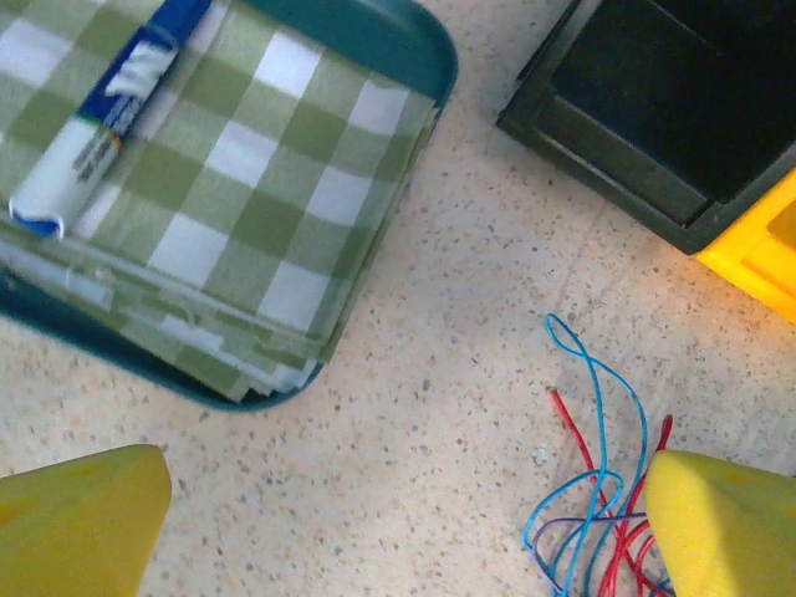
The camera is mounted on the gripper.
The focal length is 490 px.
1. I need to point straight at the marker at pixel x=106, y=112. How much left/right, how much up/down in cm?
Left 11.7 cm, up 5.2 cm.
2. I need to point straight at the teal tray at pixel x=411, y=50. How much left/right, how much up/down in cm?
Right 0.2 cm, up 7.4 cm.
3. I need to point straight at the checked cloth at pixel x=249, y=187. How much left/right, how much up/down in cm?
Left 6.9 cm, up 2.0 cm.
